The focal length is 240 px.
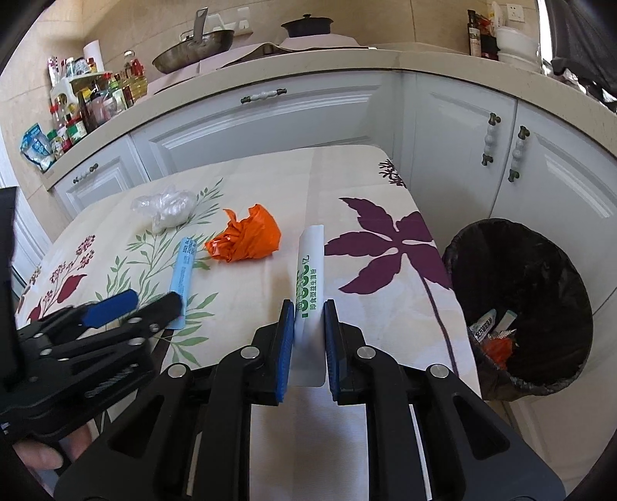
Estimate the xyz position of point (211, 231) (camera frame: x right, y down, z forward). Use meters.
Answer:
(-0.104, -0.019, 0.236)

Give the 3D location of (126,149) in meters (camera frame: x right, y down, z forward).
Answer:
(-0.513, -0.280, 0.475)

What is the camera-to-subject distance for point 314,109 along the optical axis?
57.6cm

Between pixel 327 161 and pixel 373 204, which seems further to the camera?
pixel 327 161

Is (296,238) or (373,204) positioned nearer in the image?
(296,238)

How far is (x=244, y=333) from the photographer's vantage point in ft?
0.485

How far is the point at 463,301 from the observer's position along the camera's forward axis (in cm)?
29.5

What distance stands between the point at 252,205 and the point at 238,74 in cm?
43.5

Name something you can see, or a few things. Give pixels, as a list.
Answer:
- trash bin (518,304)

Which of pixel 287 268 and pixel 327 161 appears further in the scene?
pixel 327 161

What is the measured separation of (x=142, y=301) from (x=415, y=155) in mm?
769

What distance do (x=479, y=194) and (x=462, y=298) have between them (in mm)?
309

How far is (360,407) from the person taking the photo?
0.105 metres

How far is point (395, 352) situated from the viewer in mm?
124

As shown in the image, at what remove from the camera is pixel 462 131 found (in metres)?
0.424

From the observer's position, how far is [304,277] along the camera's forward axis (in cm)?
12.8

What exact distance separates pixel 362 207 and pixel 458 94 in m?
0.455

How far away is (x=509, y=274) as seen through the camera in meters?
0.304
